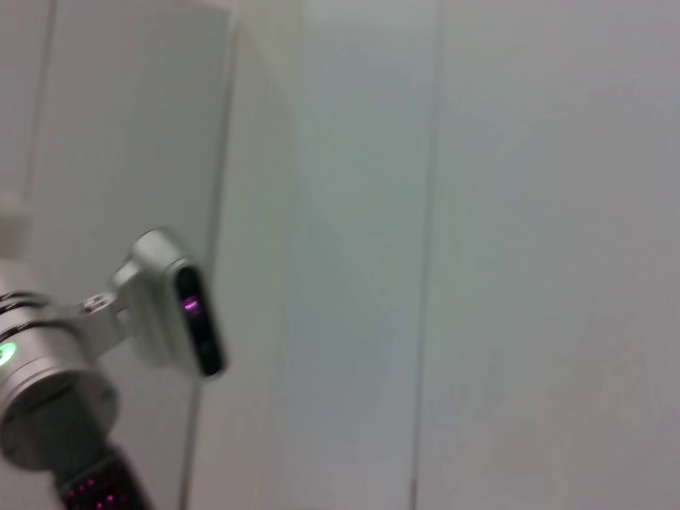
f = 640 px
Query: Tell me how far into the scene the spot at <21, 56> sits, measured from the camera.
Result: I'd estimate 133.7 cm.
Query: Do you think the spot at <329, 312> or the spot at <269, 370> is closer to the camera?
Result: The spot at <329, 312> is the nearer one.
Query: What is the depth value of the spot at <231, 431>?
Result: Its depth is about 107.8 cm.
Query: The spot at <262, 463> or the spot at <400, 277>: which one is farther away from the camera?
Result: My answer is the spot at <262, 463>.
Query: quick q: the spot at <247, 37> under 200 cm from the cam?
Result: yes
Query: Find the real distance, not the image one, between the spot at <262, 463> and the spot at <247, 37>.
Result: About 81.2 cm, straight-line.
